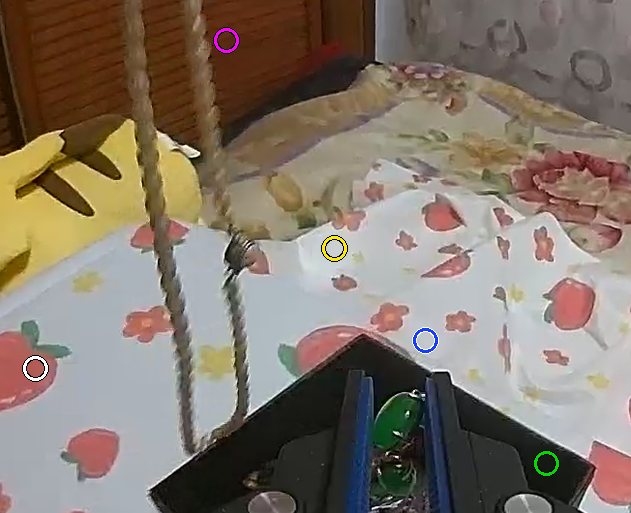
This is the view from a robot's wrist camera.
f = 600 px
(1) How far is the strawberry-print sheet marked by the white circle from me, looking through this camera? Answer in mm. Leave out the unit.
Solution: 363
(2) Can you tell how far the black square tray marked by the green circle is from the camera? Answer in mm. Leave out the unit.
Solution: 219
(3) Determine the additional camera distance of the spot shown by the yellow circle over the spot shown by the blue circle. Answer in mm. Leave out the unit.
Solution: 190
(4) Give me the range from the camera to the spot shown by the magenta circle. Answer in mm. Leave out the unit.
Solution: 1125
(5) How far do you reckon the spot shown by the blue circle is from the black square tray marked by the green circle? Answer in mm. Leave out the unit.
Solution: 420
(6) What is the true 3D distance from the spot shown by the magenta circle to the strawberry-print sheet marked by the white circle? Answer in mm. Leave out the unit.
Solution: 912
